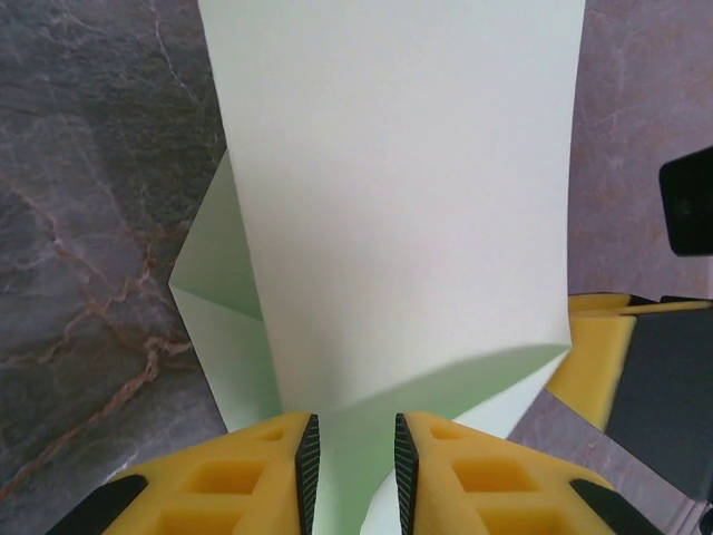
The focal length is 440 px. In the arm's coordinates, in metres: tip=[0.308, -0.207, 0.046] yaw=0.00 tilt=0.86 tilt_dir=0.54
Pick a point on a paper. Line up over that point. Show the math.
Paper: at (397, 128)
Where the gripper would land: (327, 418)
Offset right in the image ≈ 0.011 m
Offset up in the image ≈ 0.065 m
Image right, in the arm's axes = (cos(yaw), sin(yaw)) = (cos(0.00), sin(0.00)) = (1.000, 0.000)
Image up, in the arm's axes = (-sin(yaw), cos(yaw)) = (0.000, 1.000)
Move = offset right · image right + offset up · image up = 0.011 · (1.000, 0.000) + 0.065 · (0.000, 1.000) = (0.011, 0.065) m
Target = tip + move = (0.308, -0.207) + (0.011, 0.065) = (0.319, -0.142) m
Distance to move = √(0.011² + 0.065²) = 0.066 m
Lined up before the move (within 0.02 m)? 0.066 ≥ 0.02, so no
